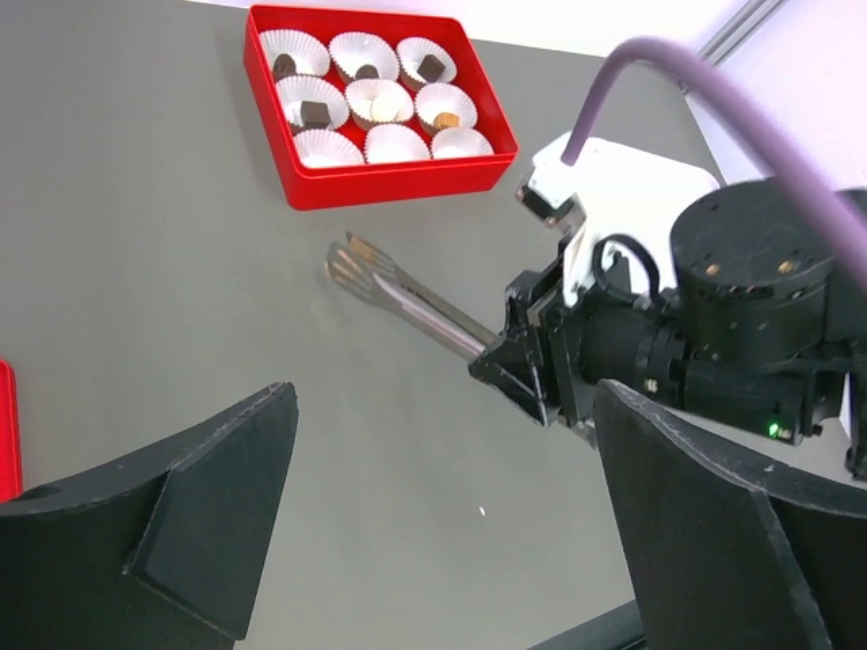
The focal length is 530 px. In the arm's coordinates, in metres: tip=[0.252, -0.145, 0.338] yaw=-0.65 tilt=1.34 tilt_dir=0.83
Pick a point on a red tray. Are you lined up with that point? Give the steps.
Red tray: pixel (10, 452)
Spot straight below the gripper: (293, 514)
Error right in the image ≈ -0.197 m
Error up in the image ≈ 0.030 m
Image right, in the arm's axes = (cos(yaw), sin(yaw)) = (cos(-0.65), sin(-0.65)) = (0.796, -0.605)
Image up, in the arm's axes = (-sin(yaw), cos(yaw)) = (0.605, 0.796)
Move = error right × image right + error up × image up = -0.197 × (0.796, -0.605) + 0.030 × (0.605, 0.796) = (-0.139, 0.143) m
New position = tip + move = (0.252, -0.145) + (-0.139, 0.143) = (0.113, -0.002) m
Distance to move = √((-0.139)² + 0.143²) = 0.199 m
Lined up (within 0.02 m)? 0.199 ≥ 0.02, so no
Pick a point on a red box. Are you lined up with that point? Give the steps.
Red box: pixel (366, 183)
Spot straight below the gripper: (293, 514)
Error right in the image ≈ 0.025 m
Error up in the image ≈ 0.303 m
Image right, in the arm's axes = (cos(yaw), sin(yaw)) = (cos(-0.65), sin(-0.65)) = (0.796, -0.605)
Image up, in the arm's axes = (-sin(yaw), cos(yaw)) = (0.605, 0.796)
Move = error right × image right + error up × image up = 0.025 × (0.796, -0.605) + 0.303 × (0.605, 0.796) = (0.203, 0.226) m
New position = tip + move = (0.252, -0.145) + (0.203, 0.226) = (0.455, 0.081) m
Distance to move = √(0.203² + 0.226²) = 0.304 m
Lined up (within 0.02 m)? 0.304 ≥ 0.02, so no
